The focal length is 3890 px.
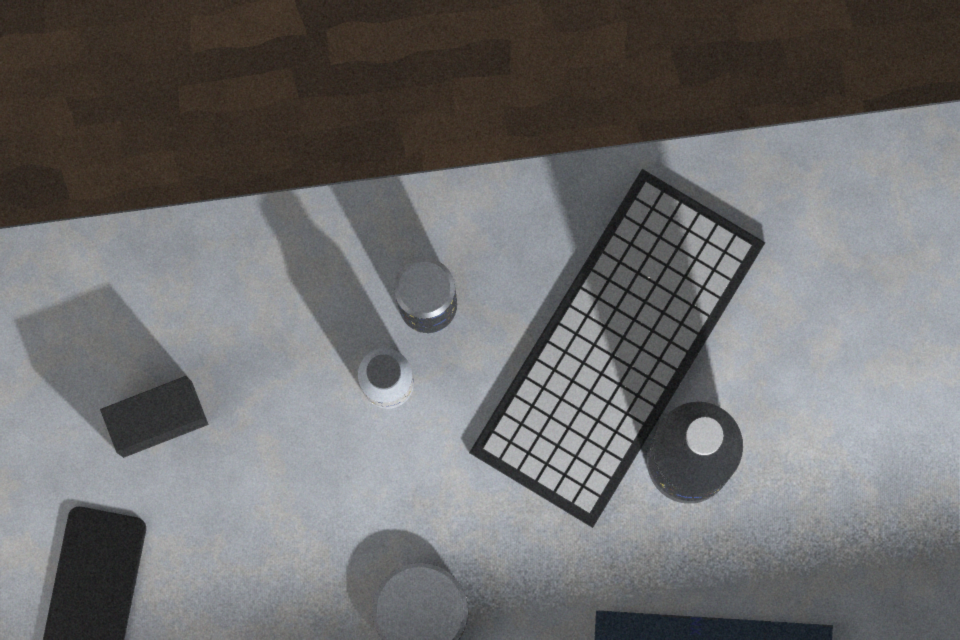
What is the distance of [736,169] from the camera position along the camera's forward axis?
11.583 feet

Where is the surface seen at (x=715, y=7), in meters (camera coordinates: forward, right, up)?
(4.462, 0.270, 0.358)

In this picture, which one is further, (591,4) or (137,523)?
(591,4)

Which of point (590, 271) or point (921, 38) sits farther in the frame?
point (921, 38)

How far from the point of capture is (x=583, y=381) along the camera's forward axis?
137.55 inches

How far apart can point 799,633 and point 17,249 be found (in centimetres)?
78.6

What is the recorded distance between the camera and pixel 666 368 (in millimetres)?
3494

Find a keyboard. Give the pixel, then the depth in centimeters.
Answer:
[617, 348], 350.0 centimeters

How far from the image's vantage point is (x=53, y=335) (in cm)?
352.0

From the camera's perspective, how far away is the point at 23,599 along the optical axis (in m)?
3.495

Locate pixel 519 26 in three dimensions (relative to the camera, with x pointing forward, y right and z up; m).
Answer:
(4.462, 0.045, 0.336)

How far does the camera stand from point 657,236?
3.510 m

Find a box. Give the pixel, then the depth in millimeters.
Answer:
(154,416), 3447 millimeters

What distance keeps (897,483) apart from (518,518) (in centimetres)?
34.2

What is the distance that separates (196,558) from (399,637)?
0.200 m

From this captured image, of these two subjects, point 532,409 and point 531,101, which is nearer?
point 532,409

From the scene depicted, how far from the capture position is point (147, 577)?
3.496m

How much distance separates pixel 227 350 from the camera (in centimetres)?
351.7

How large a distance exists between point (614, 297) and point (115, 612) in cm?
52.9
